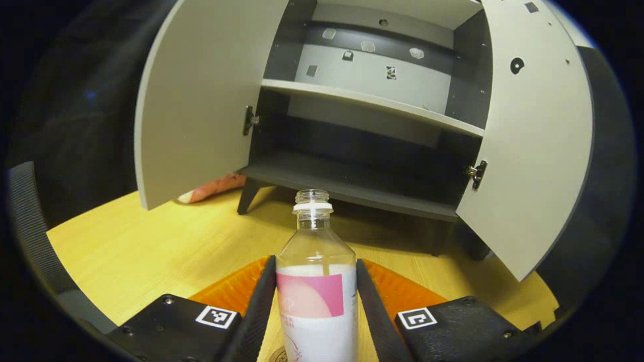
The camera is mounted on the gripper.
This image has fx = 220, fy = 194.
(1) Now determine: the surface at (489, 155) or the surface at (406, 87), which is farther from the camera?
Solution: the surface at (406, 87)
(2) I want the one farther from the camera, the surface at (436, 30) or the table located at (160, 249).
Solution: the surface at (436, 30)
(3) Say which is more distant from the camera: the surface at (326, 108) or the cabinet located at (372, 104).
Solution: the surface at (326, 108)
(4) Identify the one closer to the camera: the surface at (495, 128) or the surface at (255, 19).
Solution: the surface at (255, 19)
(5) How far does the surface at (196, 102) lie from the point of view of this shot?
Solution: 0.21 m
